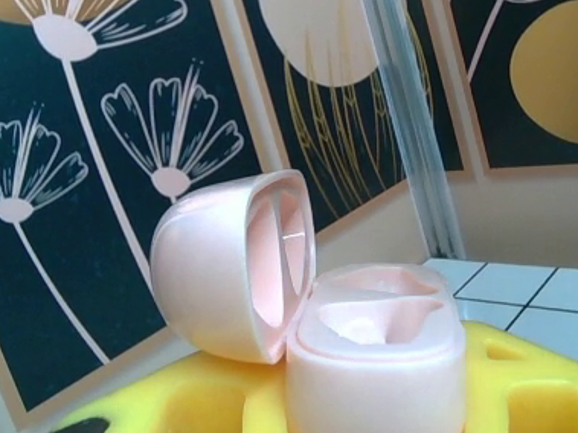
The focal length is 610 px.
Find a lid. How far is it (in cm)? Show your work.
Pixel: (232, 252)
Edges: (225, 183), (243, 360)
Apparent size = sqrt((243 - 225)**2 + (360 - 183)**2) = 178 px
Actual size ~ 2.1 cm
Depth = focal length * actual size / apparent size = 610 * 2.1 / 178 = 7.2 cm
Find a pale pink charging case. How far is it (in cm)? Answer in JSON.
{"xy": [368, 336], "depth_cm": 6.9}
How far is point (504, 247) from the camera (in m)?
0.883
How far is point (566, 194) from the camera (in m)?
0.797
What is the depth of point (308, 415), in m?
0.063
